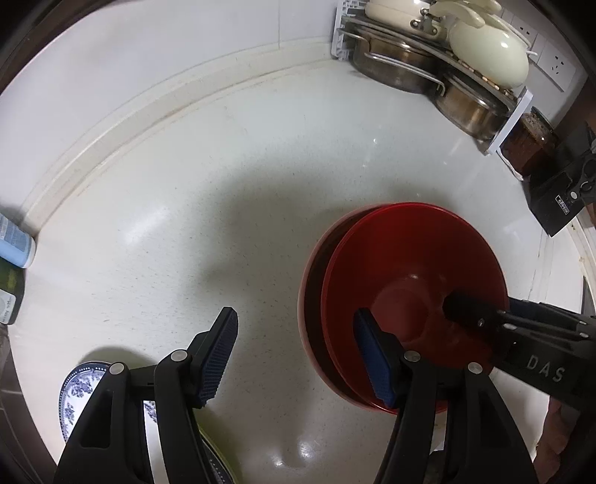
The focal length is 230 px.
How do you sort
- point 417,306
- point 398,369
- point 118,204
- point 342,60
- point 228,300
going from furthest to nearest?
point 342,60 > point 118,204 > point 228,300 > point 417,306 > point 398,369

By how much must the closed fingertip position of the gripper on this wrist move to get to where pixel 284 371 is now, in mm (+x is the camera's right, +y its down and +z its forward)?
(-8, 55, 27)

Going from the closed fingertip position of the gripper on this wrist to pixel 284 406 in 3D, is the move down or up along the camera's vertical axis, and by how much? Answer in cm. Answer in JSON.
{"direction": "down", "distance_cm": 8.2}

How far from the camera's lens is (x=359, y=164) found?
237 mm

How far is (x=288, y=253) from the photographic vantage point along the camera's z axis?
0.637 feet

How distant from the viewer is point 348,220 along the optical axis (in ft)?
0.429

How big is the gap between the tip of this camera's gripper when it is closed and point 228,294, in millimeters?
73

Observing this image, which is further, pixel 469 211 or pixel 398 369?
pixel 469 211

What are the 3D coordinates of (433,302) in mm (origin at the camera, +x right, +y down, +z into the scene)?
(104, 37, 147)

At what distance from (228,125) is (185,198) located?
0.126 metres

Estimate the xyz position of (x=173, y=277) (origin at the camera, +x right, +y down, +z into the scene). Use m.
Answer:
(-0.109, 0.022, 0.183)

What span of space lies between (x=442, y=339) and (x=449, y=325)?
0.037ft

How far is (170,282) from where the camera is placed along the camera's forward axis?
18.1cm

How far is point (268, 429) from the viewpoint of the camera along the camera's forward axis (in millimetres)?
138

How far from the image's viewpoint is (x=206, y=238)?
0.649 feet

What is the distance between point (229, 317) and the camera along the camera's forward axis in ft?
0.338

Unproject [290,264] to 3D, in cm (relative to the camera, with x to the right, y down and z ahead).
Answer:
(-0.4, 1.0, 19.0)

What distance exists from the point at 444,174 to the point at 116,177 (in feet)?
1.449

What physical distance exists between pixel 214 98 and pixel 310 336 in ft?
1.226

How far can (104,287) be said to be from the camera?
17.5 centimetres

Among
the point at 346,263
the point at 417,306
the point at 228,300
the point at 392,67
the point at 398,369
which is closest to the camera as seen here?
the point at 398,369

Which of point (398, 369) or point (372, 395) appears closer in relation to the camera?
point (398, 369)

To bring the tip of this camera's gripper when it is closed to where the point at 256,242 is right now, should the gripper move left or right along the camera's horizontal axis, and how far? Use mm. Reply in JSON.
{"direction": "left", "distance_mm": 34}

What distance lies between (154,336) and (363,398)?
0.171 metres

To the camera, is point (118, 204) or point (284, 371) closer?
point (284, 371)

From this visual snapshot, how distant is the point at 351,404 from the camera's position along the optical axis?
147mm

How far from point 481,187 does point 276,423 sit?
1.229ft
